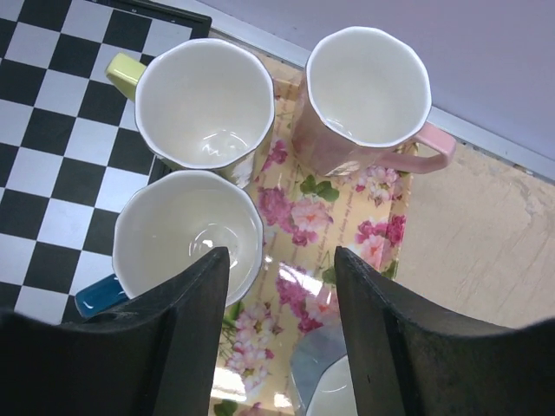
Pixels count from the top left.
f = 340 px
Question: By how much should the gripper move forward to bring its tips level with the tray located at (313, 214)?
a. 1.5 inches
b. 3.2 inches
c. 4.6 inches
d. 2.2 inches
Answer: c

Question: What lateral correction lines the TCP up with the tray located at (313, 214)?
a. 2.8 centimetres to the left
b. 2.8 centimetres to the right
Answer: b

